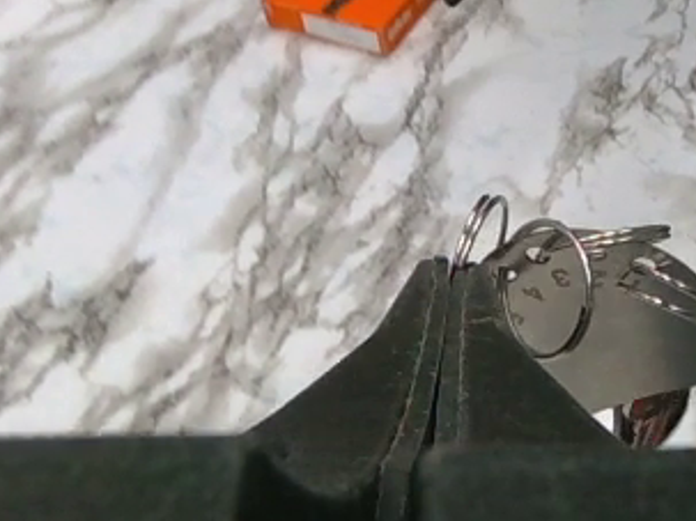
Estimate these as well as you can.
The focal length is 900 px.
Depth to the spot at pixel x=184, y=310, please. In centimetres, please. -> The depth is 49.7 cm.
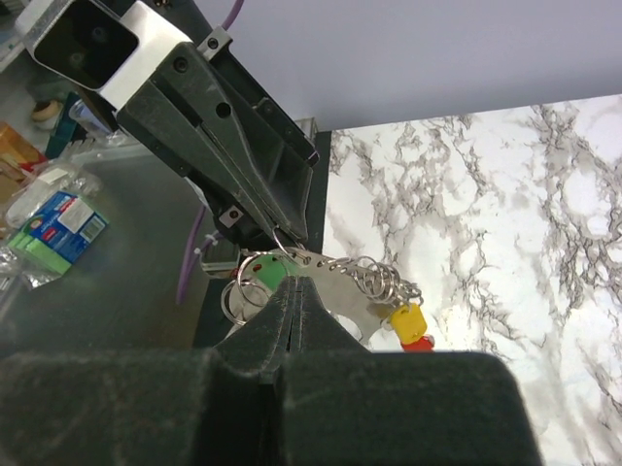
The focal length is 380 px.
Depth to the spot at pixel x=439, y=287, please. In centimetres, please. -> The depth is 47.1 cm.
